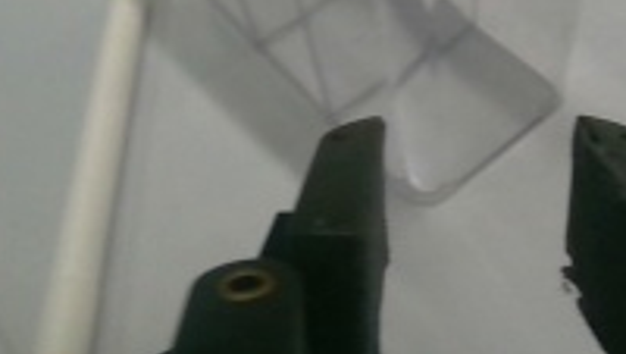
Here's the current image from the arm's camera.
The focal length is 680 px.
**Question:** Tell me which of the point at 355,45 and the point at 258,192 is more distant from the lens.
**Answer:** point at 258,192

**Question:** what depth is the white stick at 92,186 at
Answer in cm.
**Answer:** 20.3

**Question:** Measure how far the point at 258,192 and the point at 355,45 are from each other. Answer in cm.
**Answer:** 6.4

**Question:** distance from camera to the point at 167,308 in cm?
**Answer:** 18.4

**Question:** Which has the lower depth value, the point at 439,349 or the point at 45,261?
**Answer:** point at 439,349

